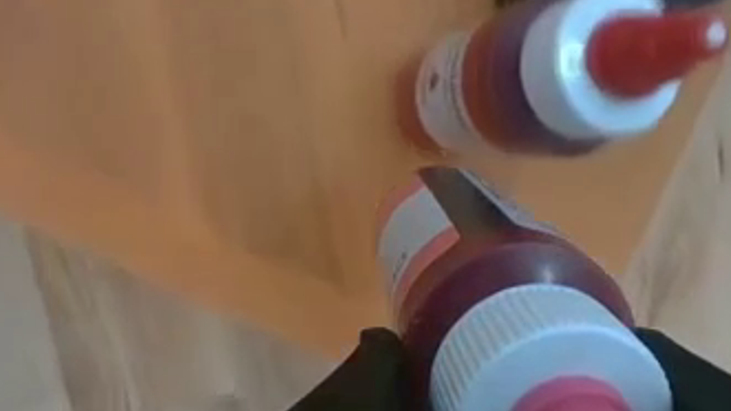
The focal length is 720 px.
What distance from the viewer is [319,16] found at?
8.24 inches

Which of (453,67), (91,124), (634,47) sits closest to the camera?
(634,47)

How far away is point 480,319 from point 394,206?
59 millimetres

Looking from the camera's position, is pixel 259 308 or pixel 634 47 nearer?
pixel 634 47

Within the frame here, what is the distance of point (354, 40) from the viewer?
0.21 meters

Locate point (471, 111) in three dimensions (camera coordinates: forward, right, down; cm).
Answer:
(16.1, 2.4, -2.1)

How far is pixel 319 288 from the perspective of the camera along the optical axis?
0.21 metres

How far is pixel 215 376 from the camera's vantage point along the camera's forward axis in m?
0.21

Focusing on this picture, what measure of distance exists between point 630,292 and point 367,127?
107 millimetres

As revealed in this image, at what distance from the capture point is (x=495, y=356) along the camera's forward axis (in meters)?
0.08

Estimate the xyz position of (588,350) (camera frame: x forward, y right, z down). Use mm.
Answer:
(81, 26, 17)

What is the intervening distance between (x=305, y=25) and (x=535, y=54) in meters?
0.10

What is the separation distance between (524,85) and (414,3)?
9.0 centimetres

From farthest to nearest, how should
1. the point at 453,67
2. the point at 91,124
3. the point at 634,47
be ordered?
the point at 91,124 > the point at 453,67 > the point at 634,47

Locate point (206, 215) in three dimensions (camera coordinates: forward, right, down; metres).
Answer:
(0.206, -0.043, 0.003)

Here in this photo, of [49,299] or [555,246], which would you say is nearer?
[555,246]

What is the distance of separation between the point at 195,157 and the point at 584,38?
4.66 inches

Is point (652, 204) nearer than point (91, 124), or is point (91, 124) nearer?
point (91, 124)

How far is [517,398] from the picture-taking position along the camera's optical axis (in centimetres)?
8.2

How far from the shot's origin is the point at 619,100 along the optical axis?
12.3cm

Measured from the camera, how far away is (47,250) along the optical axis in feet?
0.65

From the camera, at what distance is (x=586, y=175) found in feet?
0.76

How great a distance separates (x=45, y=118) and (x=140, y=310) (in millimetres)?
56
